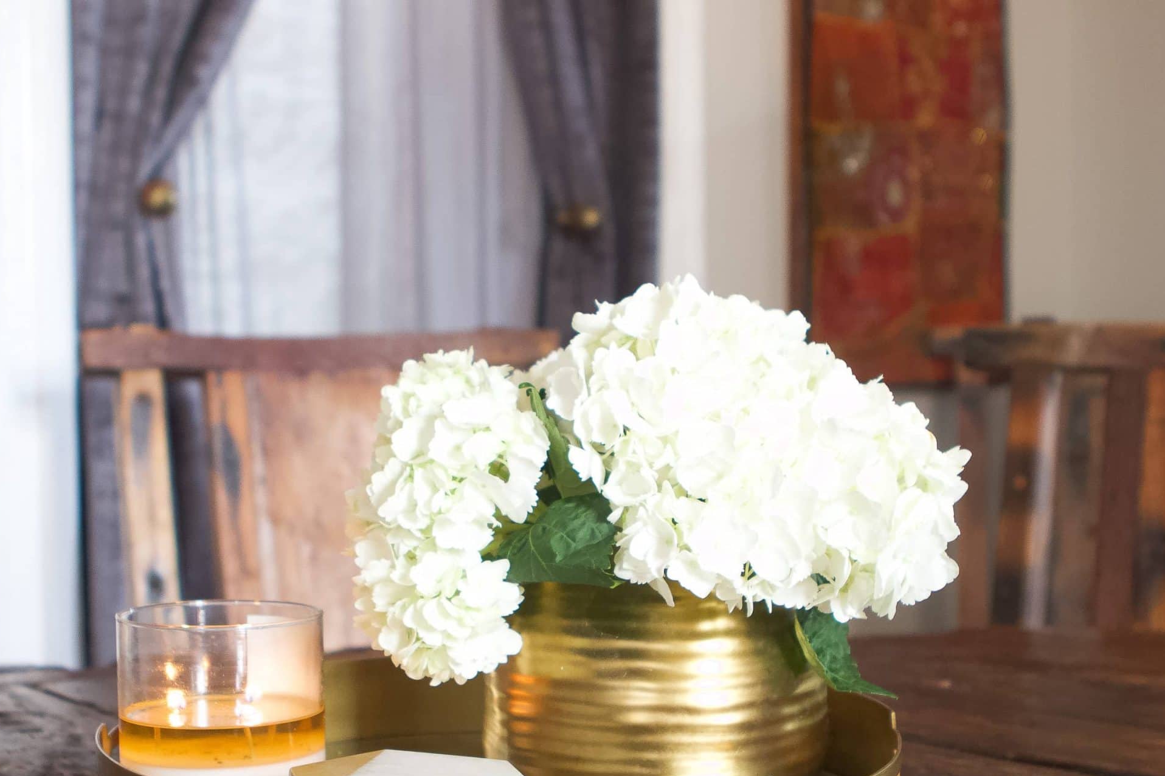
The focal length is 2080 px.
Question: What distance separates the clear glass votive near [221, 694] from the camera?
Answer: It's about 98 centimeters away.

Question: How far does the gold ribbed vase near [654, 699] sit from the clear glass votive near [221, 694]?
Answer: Looks like 21 centimeters.

